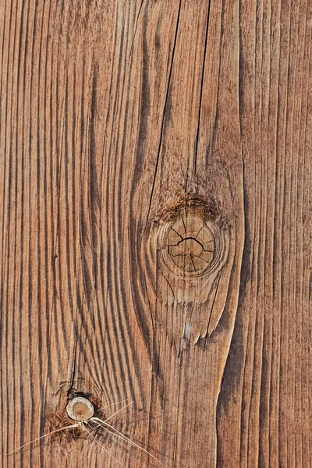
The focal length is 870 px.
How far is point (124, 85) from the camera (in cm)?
38.7
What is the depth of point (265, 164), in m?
0.385
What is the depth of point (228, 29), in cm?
38.4
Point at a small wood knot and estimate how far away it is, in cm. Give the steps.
Pixel: (189, 244)
Edges: (186, 212), (191, 275)
Size in pixels = sqrt((191 - 186)^2 + (275 - 212)^2) = 63 px
Actual size: about 2.8 cm
Distance from the camera = focal length * actual size / size in pixels = 870 * 2.8 / 63 = 38.7 cm
